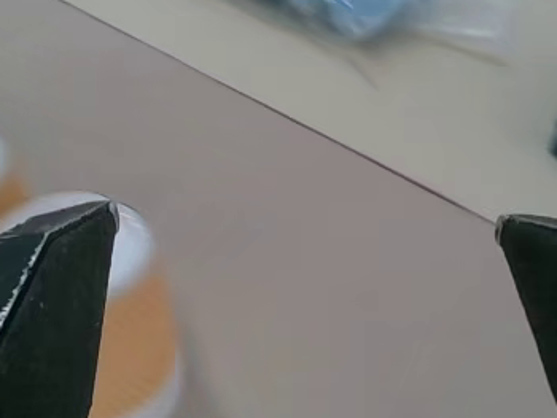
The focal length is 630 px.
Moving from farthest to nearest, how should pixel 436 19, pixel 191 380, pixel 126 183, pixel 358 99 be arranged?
1. pixel 436 19
2. pixel 358 99
3. pixel 126 183
4. pixel 191 380

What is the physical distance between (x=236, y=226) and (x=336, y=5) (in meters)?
0.225

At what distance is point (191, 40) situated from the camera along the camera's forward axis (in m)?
0.490

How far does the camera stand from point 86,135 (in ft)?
1.274

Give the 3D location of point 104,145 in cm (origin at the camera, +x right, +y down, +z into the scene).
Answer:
(-10.8, -4.0, 38.3)

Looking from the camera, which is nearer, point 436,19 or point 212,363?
point 212,363

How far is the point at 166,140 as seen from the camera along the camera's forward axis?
1.289 feet

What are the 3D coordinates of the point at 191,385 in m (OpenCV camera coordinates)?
(-0.037, 0.075, 0.268)

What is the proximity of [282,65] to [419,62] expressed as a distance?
0.112 m

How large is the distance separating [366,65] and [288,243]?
205 mm

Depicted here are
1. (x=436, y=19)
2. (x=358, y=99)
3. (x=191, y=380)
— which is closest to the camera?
(x=191, y=380)

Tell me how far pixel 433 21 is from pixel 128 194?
33.2 cm

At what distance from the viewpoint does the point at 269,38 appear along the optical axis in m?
0.503

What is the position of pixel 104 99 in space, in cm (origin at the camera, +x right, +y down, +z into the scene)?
(-11.8, -7.4, 41.9)

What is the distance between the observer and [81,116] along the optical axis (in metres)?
0.402

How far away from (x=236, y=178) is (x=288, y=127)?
0.065 meters

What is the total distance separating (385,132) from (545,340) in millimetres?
341

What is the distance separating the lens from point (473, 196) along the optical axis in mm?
384

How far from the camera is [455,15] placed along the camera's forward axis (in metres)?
0.559

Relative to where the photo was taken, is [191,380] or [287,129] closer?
[191,380]

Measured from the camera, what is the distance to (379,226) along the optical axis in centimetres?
35.6

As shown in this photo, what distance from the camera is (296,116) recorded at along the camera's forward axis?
16.81 inches
